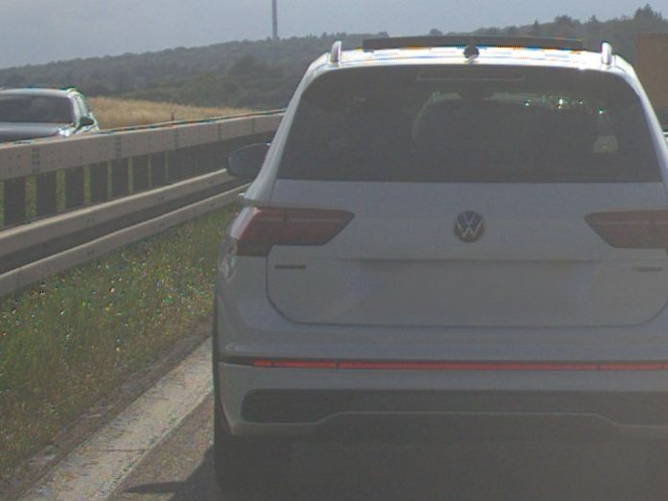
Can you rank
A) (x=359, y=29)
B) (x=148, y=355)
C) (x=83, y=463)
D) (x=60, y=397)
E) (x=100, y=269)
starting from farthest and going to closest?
(x=100, y=269), (x=148, y=355), (x=60, y=397), (x=83, y=463), (x=359, y=29)

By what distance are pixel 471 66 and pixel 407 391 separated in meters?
1.20

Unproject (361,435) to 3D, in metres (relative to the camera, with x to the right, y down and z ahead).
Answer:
(0.09, 0.60, 10.76)

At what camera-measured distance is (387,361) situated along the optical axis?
35.2ft

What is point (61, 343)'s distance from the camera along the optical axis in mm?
14945

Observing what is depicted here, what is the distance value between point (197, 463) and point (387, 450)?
8.22ft

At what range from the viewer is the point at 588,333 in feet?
35.3

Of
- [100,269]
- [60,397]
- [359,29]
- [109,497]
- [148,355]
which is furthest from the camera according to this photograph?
[100,269]

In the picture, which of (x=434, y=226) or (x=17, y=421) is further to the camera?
(x=17, y=421)

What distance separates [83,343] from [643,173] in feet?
17.4

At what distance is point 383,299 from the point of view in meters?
10.8

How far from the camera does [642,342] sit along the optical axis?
433 inches

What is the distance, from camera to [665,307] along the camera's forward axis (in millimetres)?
10776

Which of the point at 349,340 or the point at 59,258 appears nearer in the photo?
the point at 349,340

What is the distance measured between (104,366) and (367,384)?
525 centimetres

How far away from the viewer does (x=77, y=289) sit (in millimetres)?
16639

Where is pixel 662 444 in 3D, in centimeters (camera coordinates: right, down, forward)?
(108, 63, 1070)

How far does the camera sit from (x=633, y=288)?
10.8 meters

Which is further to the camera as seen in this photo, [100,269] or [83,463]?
[100,269]

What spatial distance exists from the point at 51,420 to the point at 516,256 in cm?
367

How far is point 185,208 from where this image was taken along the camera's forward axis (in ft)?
77.9

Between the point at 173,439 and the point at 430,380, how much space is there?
330 cm

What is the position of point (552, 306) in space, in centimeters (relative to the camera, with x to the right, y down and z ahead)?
(72, 19, 1082)
